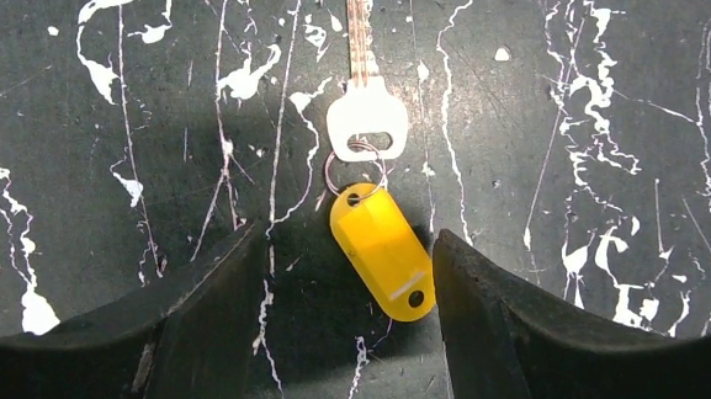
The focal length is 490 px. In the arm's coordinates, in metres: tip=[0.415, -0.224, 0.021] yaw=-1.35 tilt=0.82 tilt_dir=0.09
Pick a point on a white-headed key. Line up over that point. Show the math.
White-headed key: pixel (366, 111)
Going straight down, the gripper lands at: (347, 238)
Gap right in the image ~ 0.006 m
Gap up in the image ~ 0.040 m
Image right, in the arm's axes = (cos(yaw), sin(yaw)) = (cos(-1.35), sin(-1.35)) = (0.219, -0.976)
Image up, in the arm's axes = (-sin(yaw), cos(yaw)) = (0.976, 0.219)
Move = gap right * image right + gap up * image up = 0.006 * (0.219, -0.976) + 0.040 * (0.976, 0.219) = (0.040, 0.003) m
Goal = tip + move = (0.415, -0.224) + (0.040, 0.003) = (0.455, -0.221) m
Distance to move = sqrt(0.040**2 + 0.003**2) = 0.040 m
Lined up to begin with (within 0.02 m)? 0.040 >= 0.02, so no
